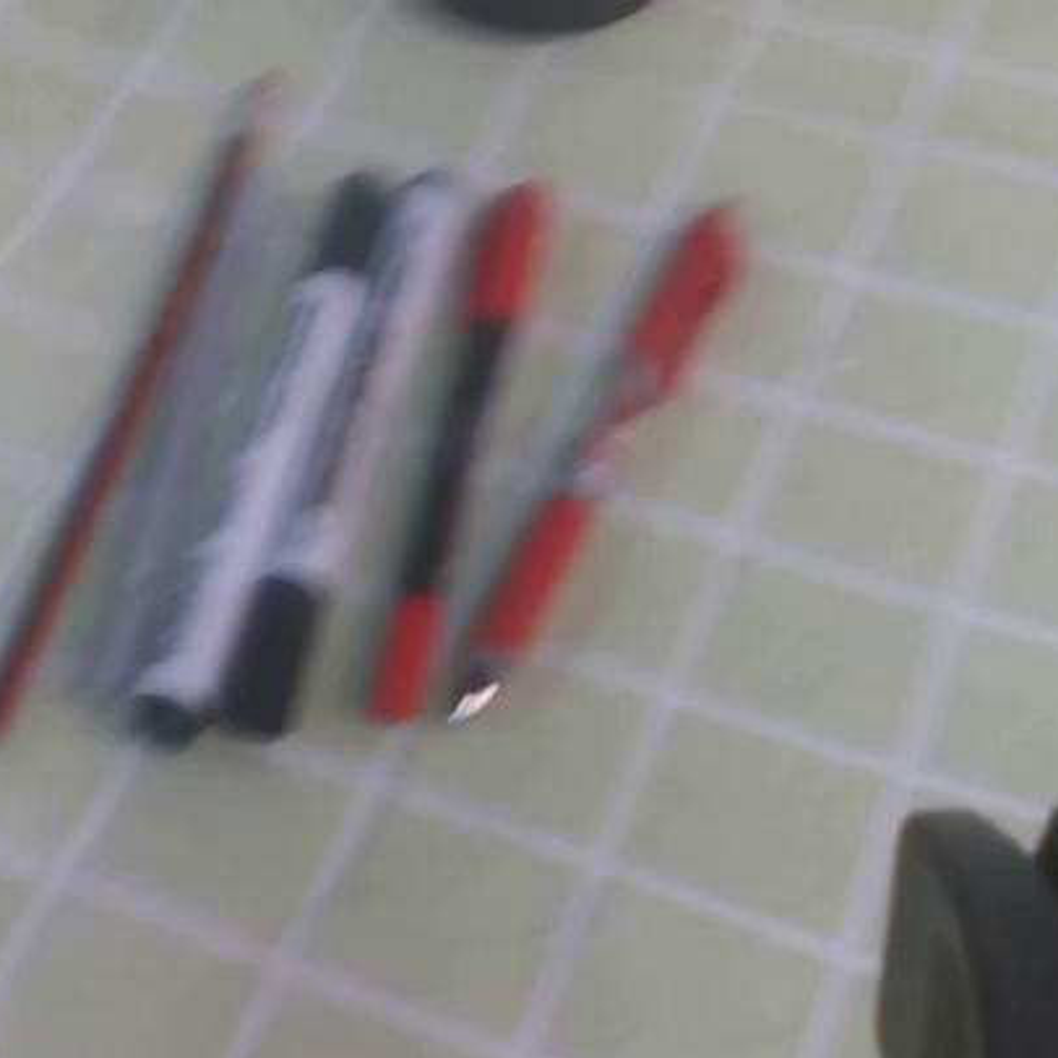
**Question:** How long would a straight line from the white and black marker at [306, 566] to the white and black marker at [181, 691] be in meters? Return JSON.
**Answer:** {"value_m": 0.037}

